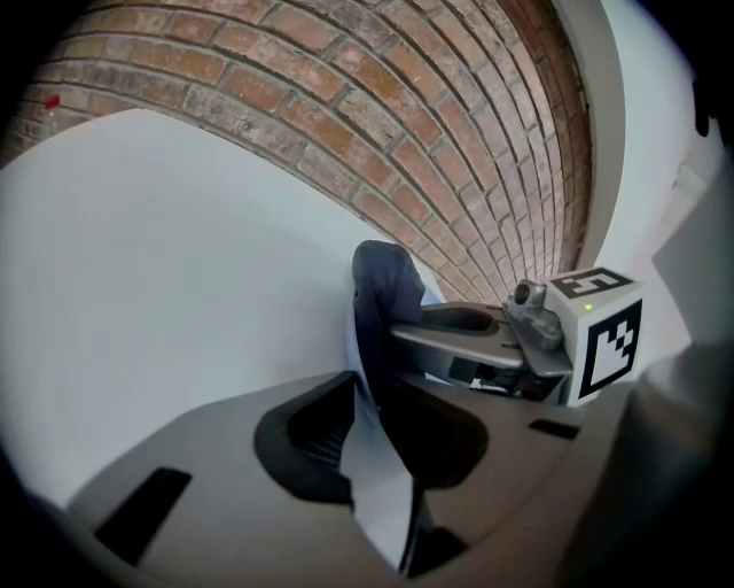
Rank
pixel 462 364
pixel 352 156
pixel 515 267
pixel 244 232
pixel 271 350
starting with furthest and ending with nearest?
pixel 515 267 > pixel 352 156 > pixel 244 232 > pixel 271 350 > pixel 462 364

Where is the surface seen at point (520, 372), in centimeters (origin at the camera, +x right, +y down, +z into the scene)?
(9.6, 5.2, 8.2)

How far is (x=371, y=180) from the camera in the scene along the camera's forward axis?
1.000 ft

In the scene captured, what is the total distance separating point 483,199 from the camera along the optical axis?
1.172 feet

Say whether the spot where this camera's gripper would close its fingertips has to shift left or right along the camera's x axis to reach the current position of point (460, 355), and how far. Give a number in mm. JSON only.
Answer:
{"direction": "right", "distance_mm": 52}

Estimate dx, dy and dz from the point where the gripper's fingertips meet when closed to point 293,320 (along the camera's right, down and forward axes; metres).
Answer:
(-0.075, -0.025, 0.040)

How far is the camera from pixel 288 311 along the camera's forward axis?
0.496ft

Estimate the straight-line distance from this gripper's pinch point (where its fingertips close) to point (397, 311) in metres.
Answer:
0.05

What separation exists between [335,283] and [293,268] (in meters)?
0.06

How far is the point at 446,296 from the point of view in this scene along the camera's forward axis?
2.228 feet

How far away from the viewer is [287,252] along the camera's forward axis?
0.592ft

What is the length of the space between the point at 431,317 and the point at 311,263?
146 mm

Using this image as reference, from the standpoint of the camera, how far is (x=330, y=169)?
0.28 meters

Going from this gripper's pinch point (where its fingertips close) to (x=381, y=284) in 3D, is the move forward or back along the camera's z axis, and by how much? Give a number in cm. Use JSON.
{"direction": "forward", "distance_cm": 2.5}

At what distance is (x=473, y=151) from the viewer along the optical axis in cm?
26.7

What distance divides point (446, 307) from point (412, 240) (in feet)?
1.03

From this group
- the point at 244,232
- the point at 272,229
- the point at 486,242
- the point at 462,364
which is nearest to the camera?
the point at 462,364

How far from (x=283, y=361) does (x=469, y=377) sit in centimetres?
13.9

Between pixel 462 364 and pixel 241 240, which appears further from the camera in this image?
pixel 241 240

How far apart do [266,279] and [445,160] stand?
0.38 meters

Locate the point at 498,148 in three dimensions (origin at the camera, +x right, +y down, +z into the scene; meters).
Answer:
(0.286, -0.308, 0.258)

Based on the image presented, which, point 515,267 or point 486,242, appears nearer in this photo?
point 486,242

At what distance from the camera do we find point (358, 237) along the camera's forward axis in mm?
317

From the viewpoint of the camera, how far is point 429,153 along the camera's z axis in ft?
0.89

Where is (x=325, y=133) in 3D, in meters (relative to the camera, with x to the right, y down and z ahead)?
(-0.069, -0.260, 0.226)

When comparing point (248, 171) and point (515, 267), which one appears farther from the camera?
point (515, 267)

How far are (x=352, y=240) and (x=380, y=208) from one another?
0.390 feet
